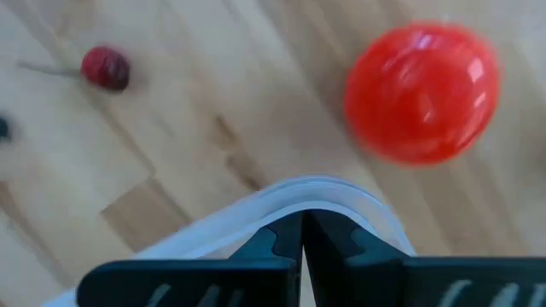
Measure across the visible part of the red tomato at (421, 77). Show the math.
True size ~ 6.4 cm
Edge pixels: (421, 22), (421, 165)
Apparent size = 165 - 22 = 143 px
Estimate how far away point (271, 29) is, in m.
0.13
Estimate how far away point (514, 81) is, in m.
0.13
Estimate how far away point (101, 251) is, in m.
0.15
